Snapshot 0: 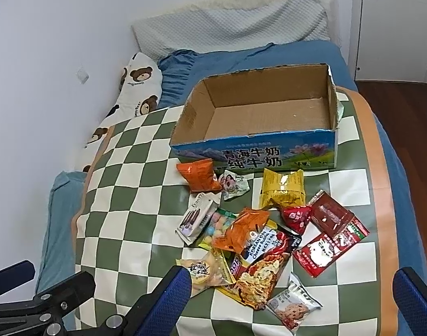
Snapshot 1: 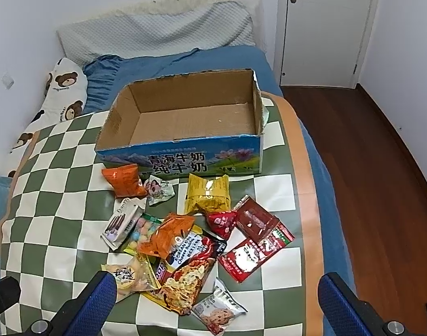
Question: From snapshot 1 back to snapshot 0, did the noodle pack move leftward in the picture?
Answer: no

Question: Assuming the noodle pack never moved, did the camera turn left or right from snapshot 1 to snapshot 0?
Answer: left

